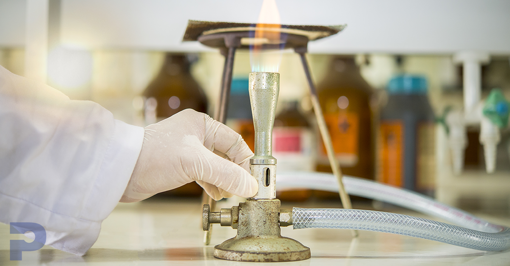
<question>Depth to the bottle with blue cap at (407, 135), please.
[A] 57.6 cm [B] 98.9 cm</question>
<answer>[B] 98.9 cm</answer>
<question>I want to know how far the white latex glove at (191, 159) is from the lab coat cuff at (114, 170).
[A] 7.0 cm [B] 54.9 cm [C] 13.9 cm [D] 27.6 cm</question>
<answer>[A] 7.0 cm</answer>
<question>How far away from the viewer does the amber glass bottle at (176, 101) sit?
[A] 104.1 cm [B] 200.7 cm</question>
<answer>[A] 104.1 cm</answer>
<question>What's the range from the camera to the lab coat cuff?
[A] 36.0 cm [B] 95.6 cm [C] 22.1 cm [D] 58.7 cm</question>
<answer>[D] 58.7 cm</answer>
<question>The burner barrel is how far from the camera?
[A] 60.6 cm [B] 30.7 cm</question>
<answer>[A] 60.6 cm</answer>
<question>How far back from the lens is the orange liquid bottle at (347, 119)?
[A] 48.3 cm [B] 101.8 cm</question>
<answer>[B] 101.8 cm</answer>
<question>Say the depth of the white latex glove.
[A] 97.9 cm [B] 58.8 cm [C] 35.4 cm [D] 162.8 cm</question>
<answer>[B] 58.8 cm</answer>
